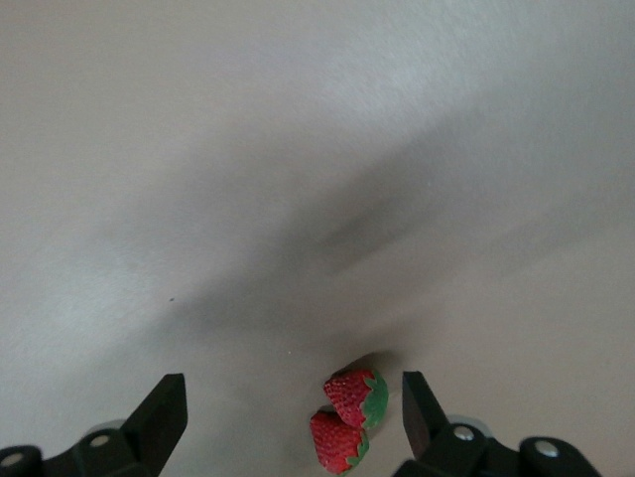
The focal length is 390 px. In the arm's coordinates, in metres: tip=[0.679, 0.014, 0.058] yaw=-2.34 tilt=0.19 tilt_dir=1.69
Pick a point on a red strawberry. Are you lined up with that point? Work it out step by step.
Red strawberry: pixel (340, 442)
Spot straight below the gripper: (312, 315)
Offset right in the picture ≈ 0.018 m
Offset up in the picture ≈ -0.072 m
Picture right, in the arm's axes = (cos(yaw), sin(yaw)) = (cos(-2.34), sin(-2.34)) = (-0.696, -0.718)
Picture up, in the arm's axes = (-sin(yaw), cos(yaw)) = (0.718, -0.696)
Move = offset right * picture right + offset up * picture up = 0.018 * (-0.696, -0.718) + (-0.072) * (0.718, -0.696) = (-0.064, 0.037) m
Goal = tip + move = (0.679, 0.014) + (-0.064, 0.037) = (0.615, 0.051) m
Distance to move = sqrt((-0.064)^2 + 0.037^2) = 0.074 m
Lined up (within 0.02 m)? 0.074 >= 0.02, so no
